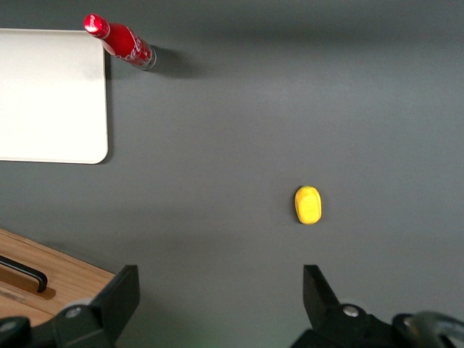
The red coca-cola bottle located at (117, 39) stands 179mm high.
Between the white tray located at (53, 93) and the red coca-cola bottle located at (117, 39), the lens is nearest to the red coca-cola bottle.
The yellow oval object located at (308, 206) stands 41mm high.
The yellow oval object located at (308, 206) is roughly 50mm across.
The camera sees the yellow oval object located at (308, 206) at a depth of 553mm.
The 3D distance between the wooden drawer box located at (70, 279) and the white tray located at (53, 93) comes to 387mm.
